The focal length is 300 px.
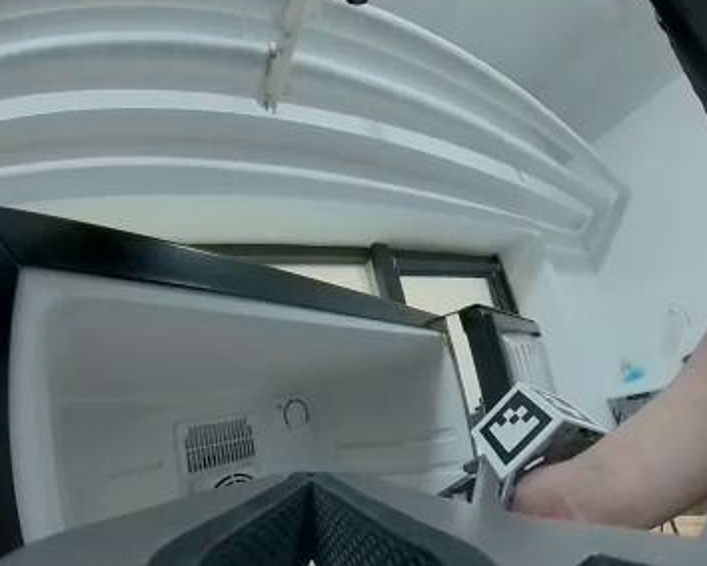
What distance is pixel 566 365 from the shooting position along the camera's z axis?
58.45 inches

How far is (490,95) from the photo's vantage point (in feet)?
3.256

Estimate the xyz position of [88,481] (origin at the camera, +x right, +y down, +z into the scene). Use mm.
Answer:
(-220, 163, 160)

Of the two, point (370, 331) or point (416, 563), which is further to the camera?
point (370, 331)

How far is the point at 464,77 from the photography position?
0.906 m

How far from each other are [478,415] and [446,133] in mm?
1089

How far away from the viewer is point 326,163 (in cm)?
111.4

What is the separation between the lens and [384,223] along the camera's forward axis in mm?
1261

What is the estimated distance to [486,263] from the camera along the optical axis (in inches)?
71.56

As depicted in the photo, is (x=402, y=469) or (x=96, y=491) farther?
(x=402, y=469)

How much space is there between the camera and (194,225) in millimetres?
923

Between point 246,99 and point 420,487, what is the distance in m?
1.016

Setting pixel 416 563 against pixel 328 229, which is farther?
pixel 328 229

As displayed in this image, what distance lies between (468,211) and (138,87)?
54.11 inches

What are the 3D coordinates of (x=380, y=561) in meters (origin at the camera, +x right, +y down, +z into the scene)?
(0.010, 0.074, 0.062)

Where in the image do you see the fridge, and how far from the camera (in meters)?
[258,397], 0.348 meters

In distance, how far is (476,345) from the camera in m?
0.345

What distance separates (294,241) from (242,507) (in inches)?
46.11
